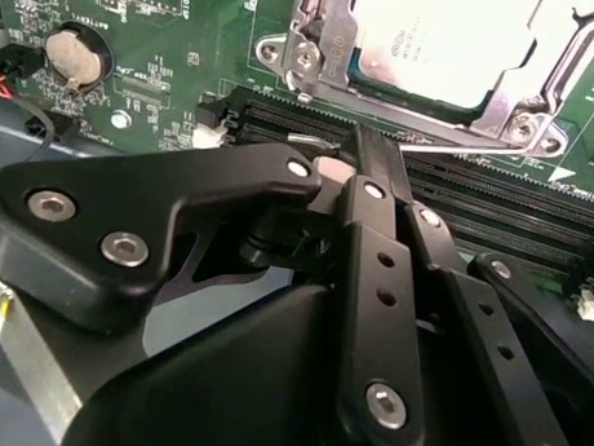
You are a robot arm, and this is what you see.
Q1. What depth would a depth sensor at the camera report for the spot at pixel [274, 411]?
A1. Around 68 millimeters.

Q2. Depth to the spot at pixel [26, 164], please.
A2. That's 80 millimeters.

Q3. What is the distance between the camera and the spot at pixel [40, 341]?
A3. Around 71 millimeters.

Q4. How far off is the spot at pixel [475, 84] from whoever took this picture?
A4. The camera is 144 millimeters from the spot at pixel [475, 84].

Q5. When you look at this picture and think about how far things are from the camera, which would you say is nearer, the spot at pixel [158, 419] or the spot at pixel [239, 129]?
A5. The spot at pixel [158, 419] is nearer.

